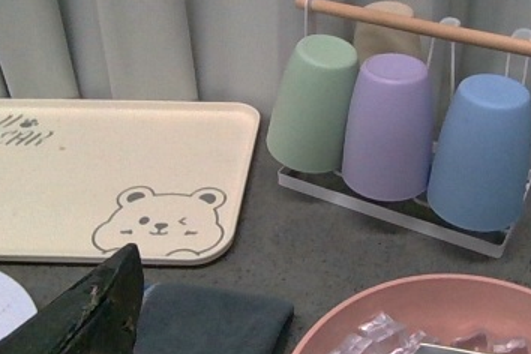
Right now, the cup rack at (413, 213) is 45.0cm from the gripper tips.
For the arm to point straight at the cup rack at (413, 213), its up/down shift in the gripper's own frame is 26.9cm down.
